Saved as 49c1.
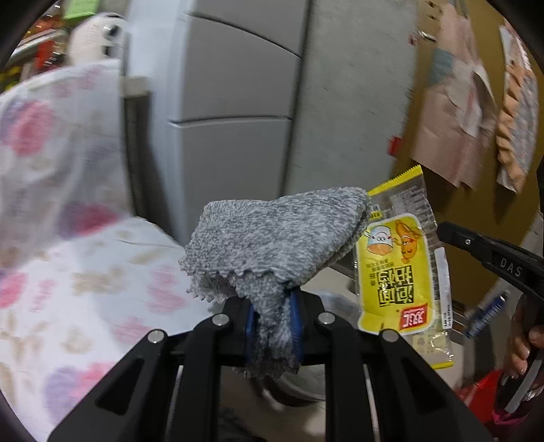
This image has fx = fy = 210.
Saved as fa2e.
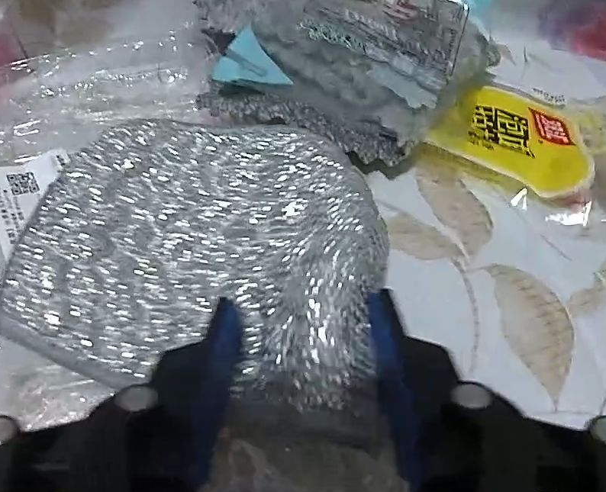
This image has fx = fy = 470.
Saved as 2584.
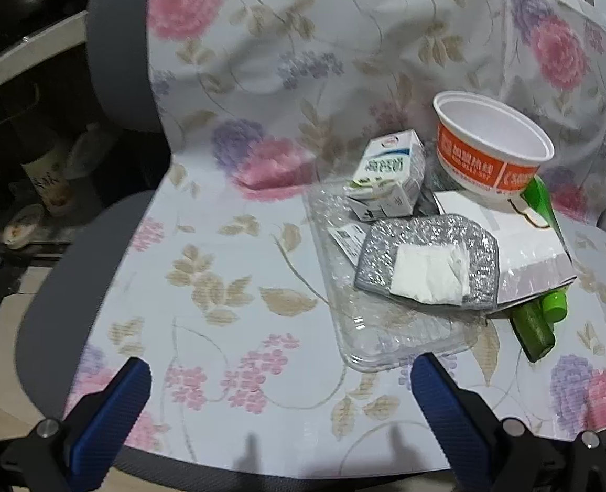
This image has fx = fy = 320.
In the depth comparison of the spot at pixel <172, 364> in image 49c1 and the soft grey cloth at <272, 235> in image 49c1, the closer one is the spot at pixel <172, 364> in image 49c1.
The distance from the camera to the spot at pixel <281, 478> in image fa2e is 12 centimeters.
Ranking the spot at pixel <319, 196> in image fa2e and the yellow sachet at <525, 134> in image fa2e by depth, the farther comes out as the yellow sachet at <525, 134> in image fa2e.
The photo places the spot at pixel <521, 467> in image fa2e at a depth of 6 centimeters.
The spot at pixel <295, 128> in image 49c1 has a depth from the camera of 83 centimeters.
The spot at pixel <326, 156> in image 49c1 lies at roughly 82 centimeters from the camera.
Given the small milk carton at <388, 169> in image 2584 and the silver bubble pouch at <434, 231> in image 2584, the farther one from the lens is the small milk carton.
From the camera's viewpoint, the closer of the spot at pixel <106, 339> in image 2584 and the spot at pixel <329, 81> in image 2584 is the spot at pixel <106, 339> in image 2584.
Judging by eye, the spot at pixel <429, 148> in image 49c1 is 46 centimeters from the camera.
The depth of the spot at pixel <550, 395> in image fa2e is 14 centimeters.
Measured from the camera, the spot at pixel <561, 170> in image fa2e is 20 centimeters away.
